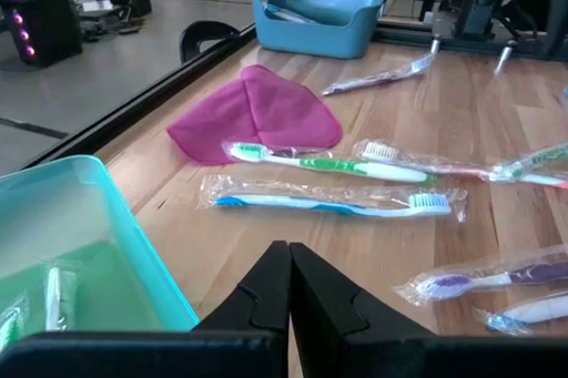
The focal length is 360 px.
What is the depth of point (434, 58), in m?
0.576
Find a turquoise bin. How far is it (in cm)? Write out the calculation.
Position in the image: (336, 38)
Edges: (256, 29), (373, 29)
Apparent span = 373 - 256 = 117 px
Real span ≈ 18.5 cm
Distance from the camera = focal length * real span / apparent span = 360 * 18.5 / 117 = 56.9 cm
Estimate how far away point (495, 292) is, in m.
0.227
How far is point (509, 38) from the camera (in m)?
0.572
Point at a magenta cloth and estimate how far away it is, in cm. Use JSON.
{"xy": [262, 110], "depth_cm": 41.0}
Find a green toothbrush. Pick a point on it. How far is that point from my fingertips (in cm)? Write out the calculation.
Where the fingertips would meet: at (289, 265), depth ≈ 11.0 cm
Green toothbrush: at (247, 151), depth ≈ 34.0 cm
Forward = object depth - fingertip depth = 34.0 - 11.0 = 23.0 cm
Right of the fingertips ≈ -1.8 cm
Down from the fingertips ≈ -6.7 cm
Total distance = sqrt(forward^2 + right^2 + down^2) = sqrt(23.0^2 + (-1.8)^2 + (-6.7)^2) = 24.0 cm
